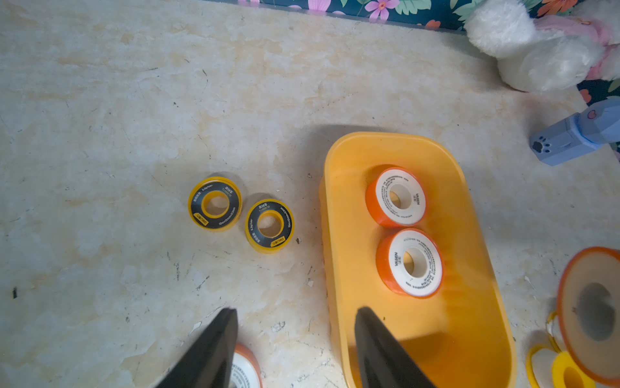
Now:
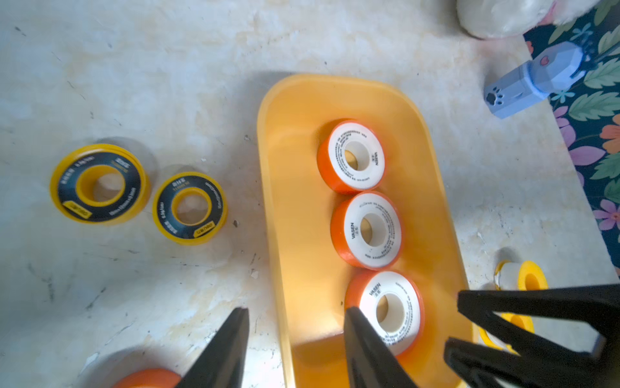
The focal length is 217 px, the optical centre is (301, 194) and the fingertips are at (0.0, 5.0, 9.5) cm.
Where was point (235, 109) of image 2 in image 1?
[302, 153]
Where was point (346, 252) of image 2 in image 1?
[388, 277]
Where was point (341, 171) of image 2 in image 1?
[387, 208]
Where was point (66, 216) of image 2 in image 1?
[194, 222]
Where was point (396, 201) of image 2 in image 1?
[437, 240]
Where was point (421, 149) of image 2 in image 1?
[458, 193]
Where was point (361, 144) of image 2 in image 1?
[404, 187]
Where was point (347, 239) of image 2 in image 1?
[391, 266]
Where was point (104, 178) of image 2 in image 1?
[214, 199]
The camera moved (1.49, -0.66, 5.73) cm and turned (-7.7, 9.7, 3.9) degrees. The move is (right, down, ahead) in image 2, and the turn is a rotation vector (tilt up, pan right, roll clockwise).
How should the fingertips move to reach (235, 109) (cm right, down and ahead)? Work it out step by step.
In image 1: (302, 153)
Lens distortion: small
Corrected for the turn = (302, 153) rotated by (7.7, -9.7, -3.9) degrees = (260, 122)
Disparity in x = 260 − 235 = 25 px
Pixels from centre = 260 − 301 = -41 px
Depth = (focal length × move right − pixels from centre × move ahead) ÷ disparity = (217 × 1.49 − (-41) × 5.73) ÷ 25 = (323.33 − (-234.93)) ÷ 25 = 558.26 ÷ 25 = 22.3 cm
Right of the camera ≈ -6.8 cm
Down from the camera ≈ -8.2 cm
From the fingertips = (right, down, depth) − fingertips = (-6.8, -8.2, 22.3) − (0.0, 5.0, 9.5) = (-6.8, -13.2, 12.8) cm
Between the fingers? no
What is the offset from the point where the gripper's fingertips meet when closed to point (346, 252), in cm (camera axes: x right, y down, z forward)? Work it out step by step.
In image 1: (388, 277)
Lens distortion: small, but non-square pixels can throw off triangulation
Depth by eye ≈ 20.1 cm
Right of the camera ≈ 4.1 cm
Down from the camera ≈ 5.1 cm
From the fingertips = (right, down, depth) − fingertips = (4.1, 5.1, 20.1) − (0.0, 5.0, 9.5) = (4.1, 0.1, 10.6) cm
Between the fingers? no
